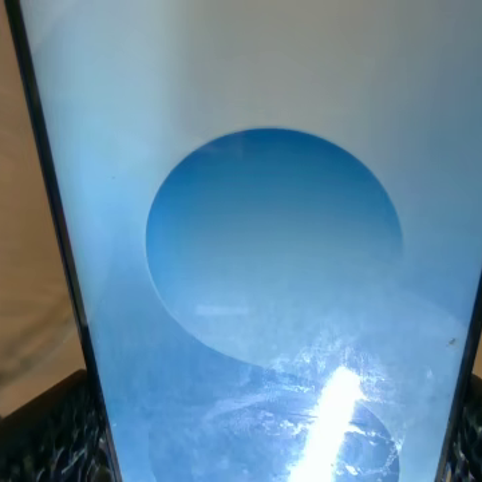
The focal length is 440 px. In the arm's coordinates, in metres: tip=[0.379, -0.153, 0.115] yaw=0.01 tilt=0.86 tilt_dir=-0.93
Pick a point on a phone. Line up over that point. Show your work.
Phone: at (281, 138)
Spot straight below the gripper: (276, 395)
Offset right in the picture: about 0.019 m
Offset up in the picture: about 0.046 m
Picture right, in the arm's axes = (cos(yaw), sin(yaw)) = (cos(0.01), sin(0.01)) = (1.000, 0.010)
Picture up, in the arm's axes = (-sin(yaw), cos(yaw)) = (-0.010, 1.000)
Move = offset right * picture right + offset up * picture up = 0.019 * (1.000, 0.010) + 0.046 * (-0.010, 1.000) = (0.019, 0.046) m
New position = tip + move = (0.379, -0.153) + (0.019, 0.046) = (0.398, -0.107) m
Length of the move = sqrt(0.019^2 + 0.046^2) = 0.050 m
Lined up before moving (within 0.02 m)? 0.050 >= 0.02, so no
